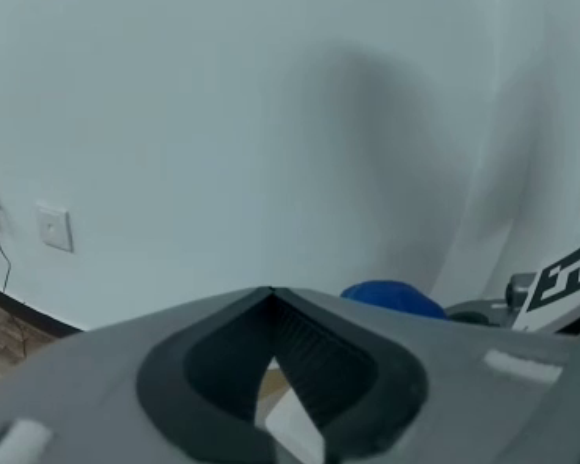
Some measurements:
Is the point at (x=442, y=238) farther from the camera than the point at (x=362, y=47)? Answer yes or no.
yes
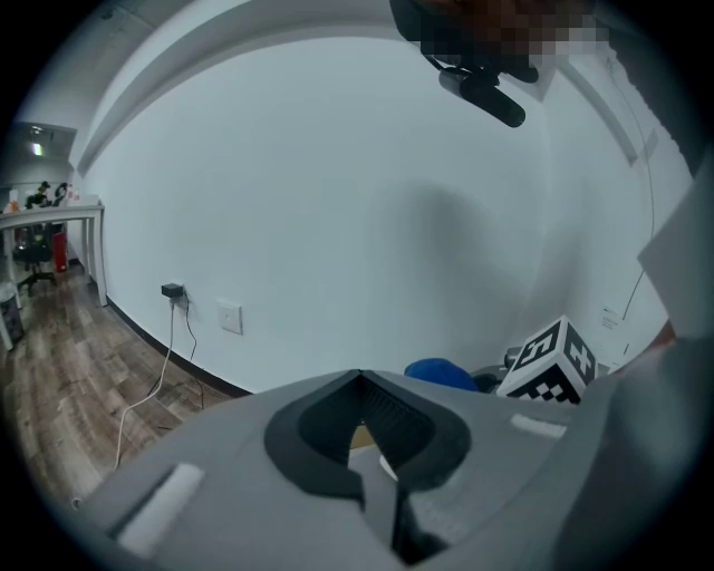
Is the white wall near (x=336, y=202) farther from the camera than the point at (x=234, y=348)? Answer yes or no.
no
